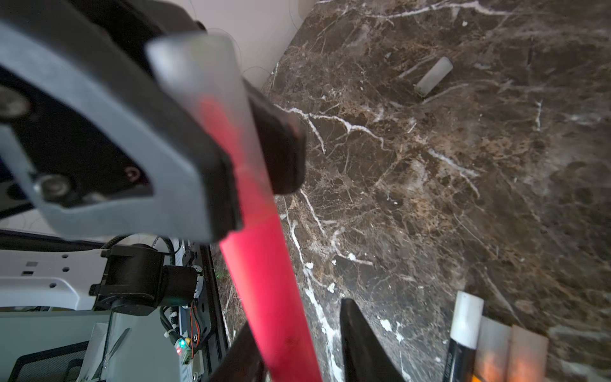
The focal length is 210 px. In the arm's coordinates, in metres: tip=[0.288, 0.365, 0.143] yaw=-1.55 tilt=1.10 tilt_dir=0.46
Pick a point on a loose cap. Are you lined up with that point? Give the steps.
Loose cap: at (434, 75)
Where the gripper would land, going straight down: (402, 311)
Error right in the image ≈ 0.076 m
Error up in the image ≈ 0.203 m
Image right, in the arm's axes = (cos(yaw), sin(yaw)) = (cos(-1.55), sin(-1.55)) = (0.021, -1.000)
Image up, in the arm's axes = (-sin(yaw), cos(yaw)) = (1.000, 0.021)
Move = error right × image right + error up × image up = 0.076 × (0.021, -1.000) + 0.203 × (1.000, 0.021) = (0.205, -0.072) m
New position = tip + move = (0.288, 0.365) + (0.205, -0.072) = (0.493, 0.293) m
Length of the move = √(0.205² + (-0.072)²) = 0.217 m
Lined up (within 0.02 m)? 0.217 ≥ 0.02, so no
